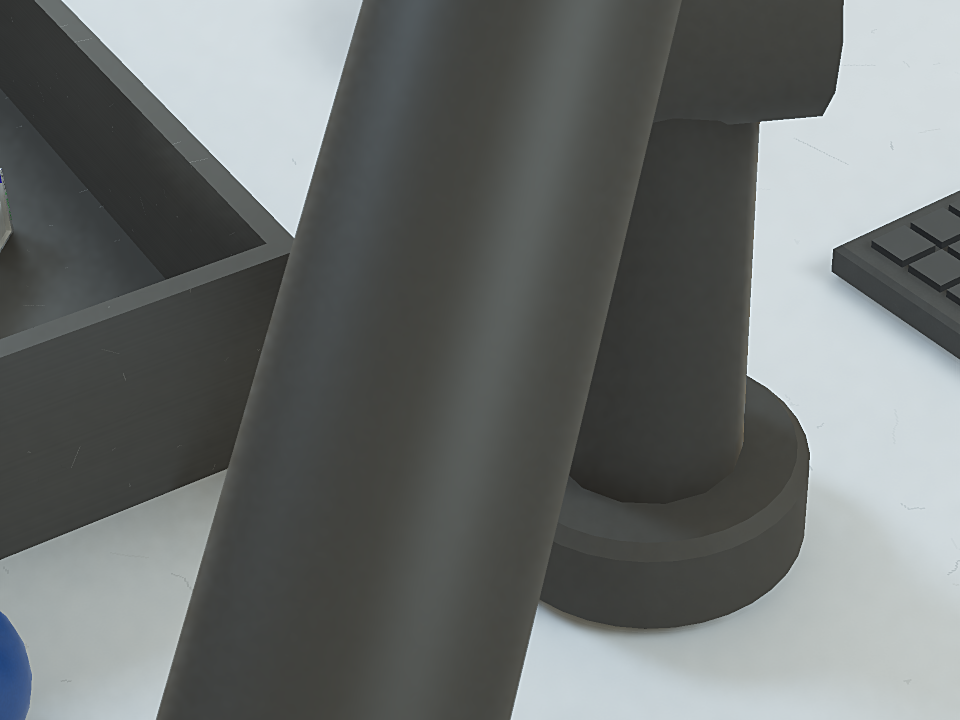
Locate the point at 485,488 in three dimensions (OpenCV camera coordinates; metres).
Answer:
(0.001, 0.021, 0.355)

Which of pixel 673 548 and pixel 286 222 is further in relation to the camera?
pixel 286 222

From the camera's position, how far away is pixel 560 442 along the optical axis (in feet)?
1.215

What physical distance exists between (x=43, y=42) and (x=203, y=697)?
0.528 meters

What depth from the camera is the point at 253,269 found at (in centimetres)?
67.7

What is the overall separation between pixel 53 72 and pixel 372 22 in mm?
467

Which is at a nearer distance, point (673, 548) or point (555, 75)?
point (555, 75)

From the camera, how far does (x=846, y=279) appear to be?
0.782m

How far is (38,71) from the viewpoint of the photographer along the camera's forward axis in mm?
850

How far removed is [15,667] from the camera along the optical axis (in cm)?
59.3

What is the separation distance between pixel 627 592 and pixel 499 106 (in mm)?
291

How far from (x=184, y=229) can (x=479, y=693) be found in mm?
430

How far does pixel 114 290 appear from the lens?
0.792 metres

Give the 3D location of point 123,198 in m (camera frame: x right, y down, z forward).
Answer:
(-0.133, -0.060, 0.808)

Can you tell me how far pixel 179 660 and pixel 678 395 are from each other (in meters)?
0.282

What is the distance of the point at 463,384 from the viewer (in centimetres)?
35.7

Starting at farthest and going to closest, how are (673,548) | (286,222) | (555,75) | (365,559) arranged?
(286,222), (673,548), (555,75), (365,559)

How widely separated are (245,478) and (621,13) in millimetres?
106

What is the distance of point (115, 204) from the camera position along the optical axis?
82.0 centimetres

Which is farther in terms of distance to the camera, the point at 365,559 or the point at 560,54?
the point at 560,54

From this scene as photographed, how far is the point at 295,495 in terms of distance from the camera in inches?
13.88

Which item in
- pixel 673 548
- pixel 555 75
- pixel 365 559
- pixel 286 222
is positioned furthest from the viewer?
pixel 286 222

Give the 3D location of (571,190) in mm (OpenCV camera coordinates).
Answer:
(16, -29, 373)
